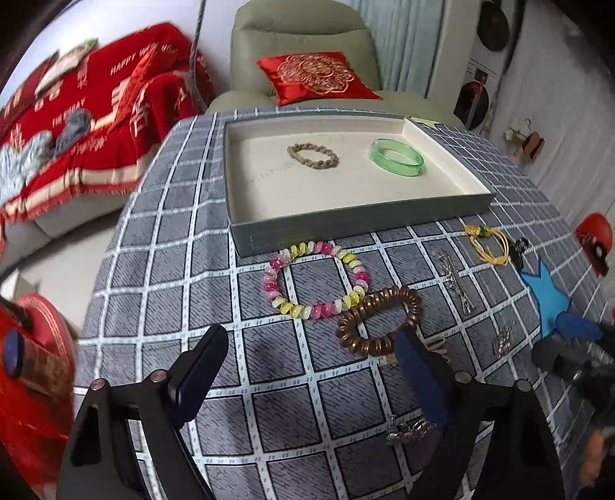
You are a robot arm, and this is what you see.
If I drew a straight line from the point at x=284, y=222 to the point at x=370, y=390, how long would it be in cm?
12.1 centimetres.
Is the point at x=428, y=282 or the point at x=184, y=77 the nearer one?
The point at x=428, y=282.
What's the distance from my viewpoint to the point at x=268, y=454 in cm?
9.9 centimetres.
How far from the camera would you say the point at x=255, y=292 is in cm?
16.0 centimetres.
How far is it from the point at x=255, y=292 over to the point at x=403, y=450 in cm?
14.3 centimetres.
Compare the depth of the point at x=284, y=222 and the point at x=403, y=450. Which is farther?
The point at x=284, y=222.
